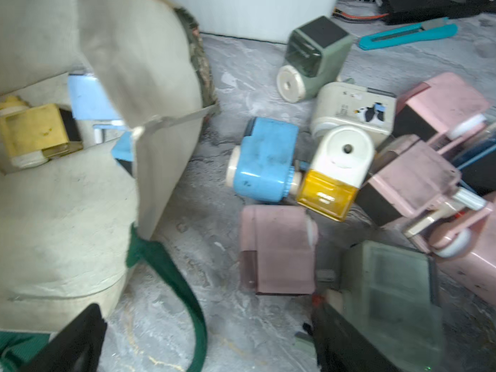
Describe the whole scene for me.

A number of small desktop pencil sharpeners in pink, blue, yellow, white and grey-green lie on a grey marbled surface. On the left is an open cream-coloured bag or container with a green strap, holding a few more of them. Dark gripper fingers show at the bottom edge, and a turquoise cutter lies at the top right.

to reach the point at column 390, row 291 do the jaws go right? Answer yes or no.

yes

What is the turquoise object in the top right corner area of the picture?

It is a utility knife with a turquoise handle.

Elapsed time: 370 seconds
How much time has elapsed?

370 seconds have elapsed.

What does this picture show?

It shows a collection of colourful pencil sharpeners on a grey marbled surface beside an open cream-coloured bag with more inside.

